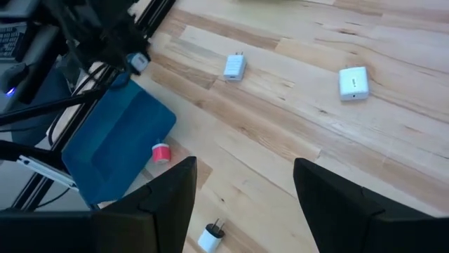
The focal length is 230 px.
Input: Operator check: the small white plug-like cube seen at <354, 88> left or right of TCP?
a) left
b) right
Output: b) right
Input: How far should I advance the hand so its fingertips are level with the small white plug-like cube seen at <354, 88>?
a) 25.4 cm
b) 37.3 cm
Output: a) 25.4 cm
